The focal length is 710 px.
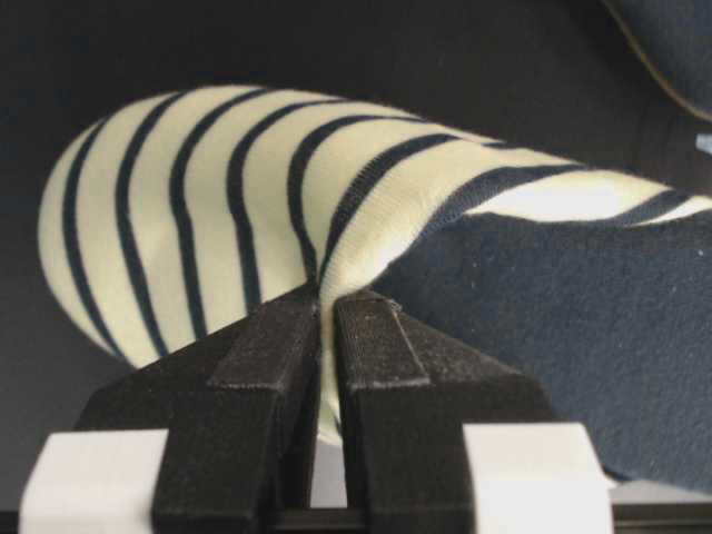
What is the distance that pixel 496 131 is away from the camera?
25.7 centimetres

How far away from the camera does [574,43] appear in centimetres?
24.9

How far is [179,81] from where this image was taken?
0.782 feet

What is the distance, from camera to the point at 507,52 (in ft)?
0.821

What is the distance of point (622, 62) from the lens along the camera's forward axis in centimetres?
25.0

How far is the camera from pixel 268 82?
24.5 cm

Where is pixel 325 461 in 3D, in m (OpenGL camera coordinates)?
(-0.006, -0.069, -0.247)

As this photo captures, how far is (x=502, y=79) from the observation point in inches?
9.92

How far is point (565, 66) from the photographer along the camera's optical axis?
9.86 inches

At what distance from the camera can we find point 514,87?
0.252m
